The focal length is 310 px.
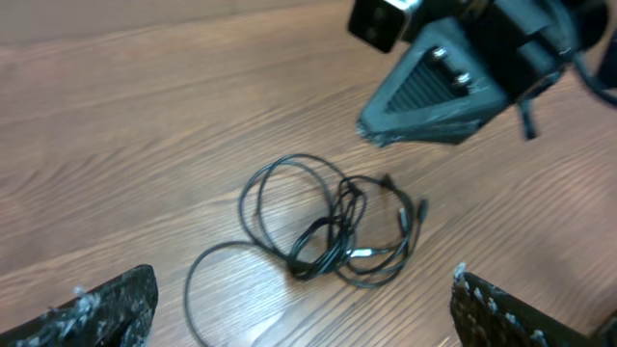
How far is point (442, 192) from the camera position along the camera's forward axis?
47.3 centimetres

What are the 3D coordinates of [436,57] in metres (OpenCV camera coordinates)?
(0.074, -0.068, 0.182)

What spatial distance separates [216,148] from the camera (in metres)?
0.445

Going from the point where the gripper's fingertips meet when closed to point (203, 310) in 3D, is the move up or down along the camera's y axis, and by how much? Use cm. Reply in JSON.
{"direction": "down", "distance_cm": 11.3}

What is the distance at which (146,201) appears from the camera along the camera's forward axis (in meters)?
0.387

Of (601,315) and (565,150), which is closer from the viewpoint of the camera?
(601,315)

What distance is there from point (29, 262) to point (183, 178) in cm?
17.9

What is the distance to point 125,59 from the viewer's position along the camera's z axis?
507 mm

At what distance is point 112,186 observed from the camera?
390mm

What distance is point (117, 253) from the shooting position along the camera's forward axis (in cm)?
34.9

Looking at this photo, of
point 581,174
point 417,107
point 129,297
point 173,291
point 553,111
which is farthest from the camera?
point 553,111

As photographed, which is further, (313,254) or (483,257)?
(483,257)

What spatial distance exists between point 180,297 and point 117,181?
0.171 metres

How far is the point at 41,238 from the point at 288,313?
287 mm

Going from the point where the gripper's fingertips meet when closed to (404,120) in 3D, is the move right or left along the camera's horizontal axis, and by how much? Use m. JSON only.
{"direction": "right", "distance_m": 0.054}

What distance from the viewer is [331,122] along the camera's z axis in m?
0.509

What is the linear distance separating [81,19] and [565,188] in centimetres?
86.3

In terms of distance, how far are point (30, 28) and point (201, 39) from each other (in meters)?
0.257

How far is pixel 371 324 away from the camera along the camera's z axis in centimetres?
35.6

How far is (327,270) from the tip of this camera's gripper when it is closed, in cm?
27.2

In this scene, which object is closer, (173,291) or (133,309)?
(133,309)

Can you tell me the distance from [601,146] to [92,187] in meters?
0.860

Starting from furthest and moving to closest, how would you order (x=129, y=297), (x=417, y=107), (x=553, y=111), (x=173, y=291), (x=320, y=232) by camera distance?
(x=553, y=111) → (x=320, y=232) → (x=173, y=291) → (x=417, y=107) → (x=129, y=297)

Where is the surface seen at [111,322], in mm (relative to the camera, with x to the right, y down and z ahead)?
(-47, 35, 73)

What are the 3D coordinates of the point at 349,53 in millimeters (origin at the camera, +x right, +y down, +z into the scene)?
(78, -236, 613)

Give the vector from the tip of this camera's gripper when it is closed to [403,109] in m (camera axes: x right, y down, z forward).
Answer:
(0.054, -0.070, 0.082)

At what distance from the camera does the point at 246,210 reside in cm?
40.4
